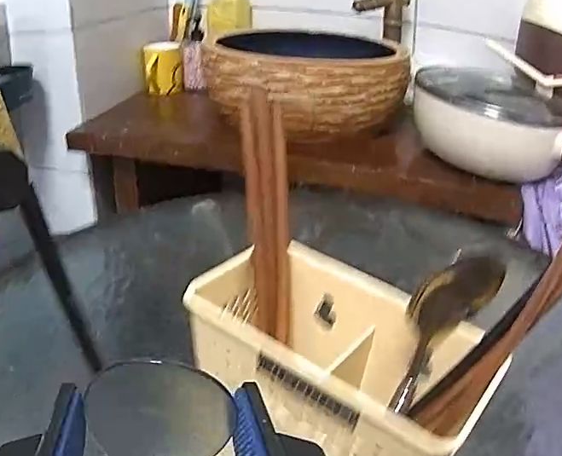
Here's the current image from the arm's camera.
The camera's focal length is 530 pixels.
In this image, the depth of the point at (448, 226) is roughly 67 centimeters.
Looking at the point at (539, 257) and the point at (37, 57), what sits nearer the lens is the point at (539, 257).
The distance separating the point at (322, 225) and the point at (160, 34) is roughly 80 centimeters.
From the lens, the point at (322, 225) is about 65 centimeters away.
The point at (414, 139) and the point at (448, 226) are 31 centimeters apart.
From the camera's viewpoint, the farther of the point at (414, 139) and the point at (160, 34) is the point at (160, 34).
